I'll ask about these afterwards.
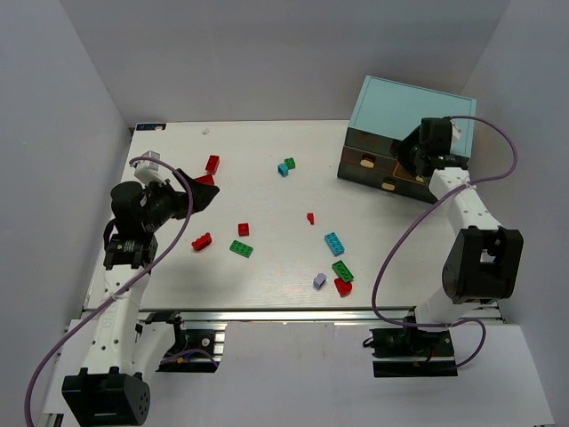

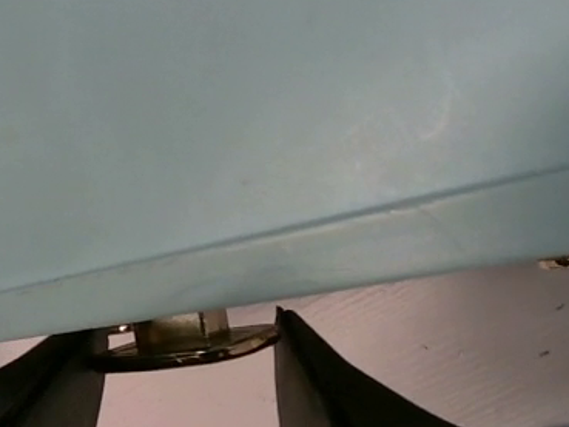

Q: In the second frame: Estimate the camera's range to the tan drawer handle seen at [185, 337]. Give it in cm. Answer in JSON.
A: {"value_cm": 12.0}
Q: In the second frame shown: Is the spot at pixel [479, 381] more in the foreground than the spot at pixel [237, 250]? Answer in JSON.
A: {"value": false}
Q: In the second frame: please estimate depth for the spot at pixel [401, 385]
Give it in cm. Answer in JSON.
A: {"value_cm": 30.3}
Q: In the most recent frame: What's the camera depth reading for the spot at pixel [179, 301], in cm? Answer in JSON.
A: {"value_cm": 7.8}
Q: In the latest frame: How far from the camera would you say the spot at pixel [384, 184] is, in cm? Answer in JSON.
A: {"value_cm": 6.6}
